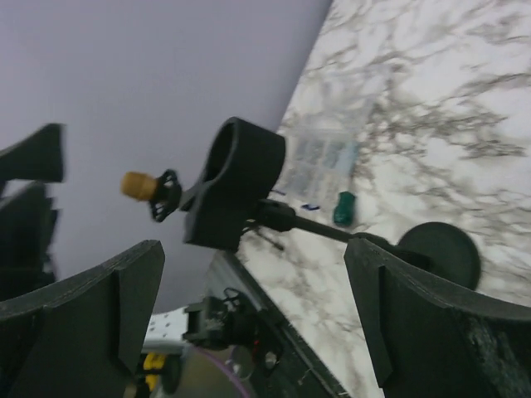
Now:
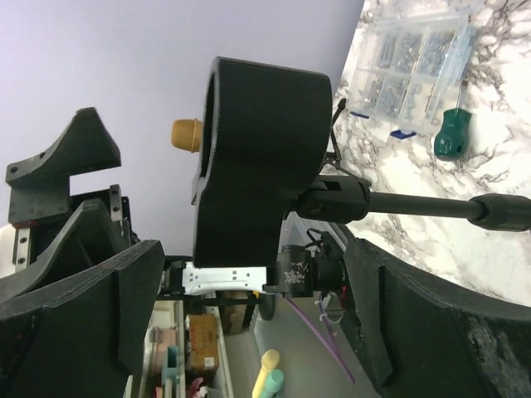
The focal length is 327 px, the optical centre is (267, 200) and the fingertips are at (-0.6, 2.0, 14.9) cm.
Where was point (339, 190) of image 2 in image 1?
[279, 207]
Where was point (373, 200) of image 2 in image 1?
[299, 219]
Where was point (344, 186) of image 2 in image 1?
[282, 206]
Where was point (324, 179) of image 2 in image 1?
[269, 201]
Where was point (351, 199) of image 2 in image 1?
[286, 213]
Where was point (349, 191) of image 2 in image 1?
[285, 209]
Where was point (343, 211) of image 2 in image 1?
[279, 221]
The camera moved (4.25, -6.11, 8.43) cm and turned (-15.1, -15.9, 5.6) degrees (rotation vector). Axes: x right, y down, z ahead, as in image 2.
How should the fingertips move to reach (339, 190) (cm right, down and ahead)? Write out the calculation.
In image 1: (279, 207)
Lens distortion: small
Corrected for the turn = (279, 207) rotated by (15.1, 15.9, -5.6) degrees = (372, 111)
Shift in y = 111 − 190 = -79 px
Pixels from centre = 111 − 200 = -89 px
Depth = (focal length × move down − pixels from centre × move ahead) ÷ shift = (327 × (-6.11) − (-89) × 8.43) ÷ (-79) = (-1997.97 − (-750.27)) ÷ (-79) = -1247.7 ÷ (-79) = 15.8 cm
Right of the camera = (x − centre x) × depth ÷ focal length = (339 − 267) × 15.8 ÷ 327 = 3.5 cm
Down from the camera = (y − centre y) × depth ÷ focal length = (190 − 200) × 15.8 ÷ 327 = -0.5 cm
From the fingertips = (right, down, depth) − fingertips = (3.5, -0.5, 15.8) − (-0.6, 2.0, 14.9) = (4.1, -2.5, 0.9) cm
Between the fingers? no
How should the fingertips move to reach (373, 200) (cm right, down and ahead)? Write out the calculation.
In image 1: (299, 219)
Lens distortion: small
Corrected for the turn = (299, 219) rotated by (15.1, 15.9, -5.6) degrees = (395, 121)
Shift in y = 121 − 200 = -79 px
Pixels from centre = 121 − 200 = -79 px
Depth = (focal length × move down − pixels from centre × move ahead) ÷ shift = (327 × (-6.11) − (-79) × 8.43) ÷ (-79) = (-1997.97 − (-665.97)) ÷ (-79) = -1332 ÷ (-79) = 16.9 cm
Right of the camera = (x − centre x) × depth ÷ focal length = (373 − 267) × 16.9 ÷ 327 = 5.5 cm
Down from the camera = (y − centre y) × depth ÷ focal length = (200 − 200) × 16.9 ÷ 327 = 0.0 cm
From the fingertips = (right, down, depth) − fingertips = (5.5, 0.0, 16.9) − (-0.6, 2.0, 14.9) = (6.1, -2.0, 2.0) cm
Between the fingers? no
